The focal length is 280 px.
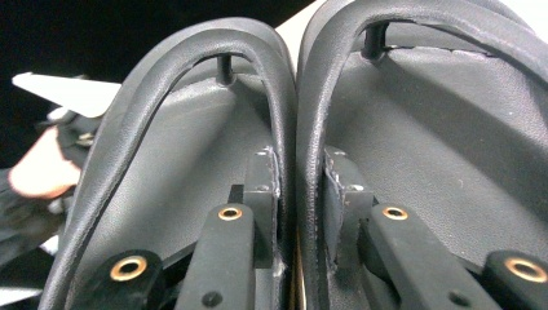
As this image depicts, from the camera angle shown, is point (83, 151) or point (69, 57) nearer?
point (83, 151)

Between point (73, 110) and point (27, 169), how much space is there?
132 millimetres

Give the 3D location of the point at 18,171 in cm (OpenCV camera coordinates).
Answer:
(-31.4, 2.0, 34.4)

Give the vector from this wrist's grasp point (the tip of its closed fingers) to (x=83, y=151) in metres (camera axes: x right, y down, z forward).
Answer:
(-0.216, -0.010, 0.191)

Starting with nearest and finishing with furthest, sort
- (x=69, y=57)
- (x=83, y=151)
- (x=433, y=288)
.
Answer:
(x=433, y=288) → (x=83, y=151) → (x=69, y=57)

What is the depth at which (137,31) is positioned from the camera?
0.894 metres

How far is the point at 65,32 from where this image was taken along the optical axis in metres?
0.797

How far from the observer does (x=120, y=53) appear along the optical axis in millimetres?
920

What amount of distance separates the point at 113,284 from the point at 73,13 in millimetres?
981

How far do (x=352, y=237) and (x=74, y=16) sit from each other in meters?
0.993

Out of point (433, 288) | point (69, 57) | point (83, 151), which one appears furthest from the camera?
point (69, 57)

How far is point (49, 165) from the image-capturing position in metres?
0.331

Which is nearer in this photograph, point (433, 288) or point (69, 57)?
point (433, 288)

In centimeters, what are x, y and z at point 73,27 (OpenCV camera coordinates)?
(-57.2, -36.3, 79.6)

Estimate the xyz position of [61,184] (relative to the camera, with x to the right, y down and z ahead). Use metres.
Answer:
(-0.262, 0.036, 0.345)

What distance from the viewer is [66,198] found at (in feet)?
1.223

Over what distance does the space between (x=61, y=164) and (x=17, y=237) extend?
4.65 inches

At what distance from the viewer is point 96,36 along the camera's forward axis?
846mm

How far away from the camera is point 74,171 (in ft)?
1.097

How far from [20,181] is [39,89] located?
0.162 metres

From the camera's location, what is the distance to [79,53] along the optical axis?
0.858 meters

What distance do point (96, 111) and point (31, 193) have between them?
153 millimetres

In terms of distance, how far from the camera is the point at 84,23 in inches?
31.62

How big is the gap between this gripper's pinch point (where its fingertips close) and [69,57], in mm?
1018

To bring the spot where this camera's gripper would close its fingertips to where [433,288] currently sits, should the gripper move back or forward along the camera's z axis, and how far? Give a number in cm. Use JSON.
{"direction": "back", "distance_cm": 6.3}
